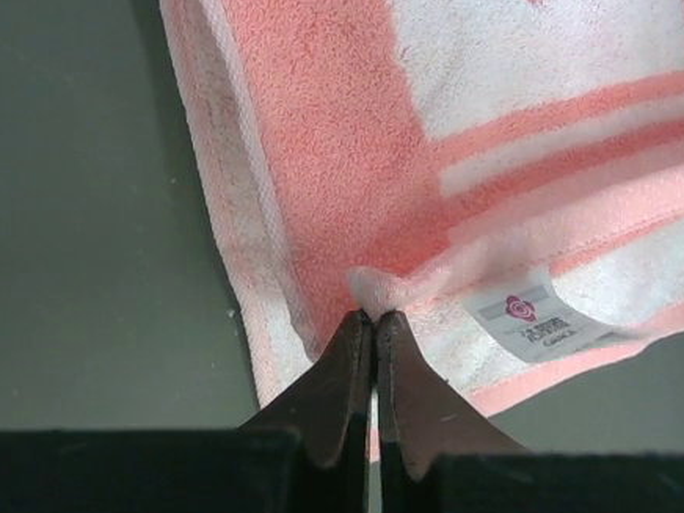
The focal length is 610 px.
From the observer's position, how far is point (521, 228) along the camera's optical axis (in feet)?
0.58

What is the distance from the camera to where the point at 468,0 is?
183 millimetres

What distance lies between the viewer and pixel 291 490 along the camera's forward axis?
0.04m

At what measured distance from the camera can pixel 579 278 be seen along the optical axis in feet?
0.78

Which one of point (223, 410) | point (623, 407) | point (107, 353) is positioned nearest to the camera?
point (107, 353)

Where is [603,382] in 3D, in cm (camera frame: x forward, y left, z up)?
(28.4, -12.4, -5.9)

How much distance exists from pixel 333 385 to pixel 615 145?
6.43 inches

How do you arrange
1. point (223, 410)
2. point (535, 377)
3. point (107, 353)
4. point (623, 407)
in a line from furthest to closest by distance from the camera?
point (623, 407), point (535, 377), point (223, 410), point (107, 353)

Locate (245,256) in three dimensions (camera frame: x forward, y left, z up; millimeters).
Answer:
(190, 29, 0)

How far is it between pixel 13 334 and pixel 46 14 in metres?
0.09

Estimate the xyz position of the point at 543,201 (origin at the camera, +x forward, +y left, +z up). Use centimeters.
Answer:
(19.3, -6.5, 1.8)

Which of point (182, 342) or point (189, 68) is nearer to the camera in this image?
point (189, 68)

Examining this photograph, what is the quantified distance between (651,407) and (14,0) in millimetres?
317

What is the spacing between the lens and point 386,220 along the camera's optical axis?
17.7 centimetres

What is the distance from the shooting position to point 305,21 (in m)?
0.16

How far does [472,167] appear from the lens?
19.1cm

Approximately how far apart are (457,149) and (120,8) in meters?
0.10

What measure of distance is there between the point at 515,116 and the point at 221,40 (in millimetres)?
98

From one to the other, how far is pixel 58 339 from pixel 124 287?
0.89 inches

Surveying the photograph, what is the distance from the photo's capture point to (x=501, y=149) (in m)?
0.20

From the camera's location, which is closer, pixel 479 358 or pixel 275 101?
pixel 275 101

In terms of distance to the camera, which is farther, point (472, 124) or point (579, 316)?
point (472, 124)

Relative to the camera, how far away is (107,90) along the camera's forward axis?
165 mm
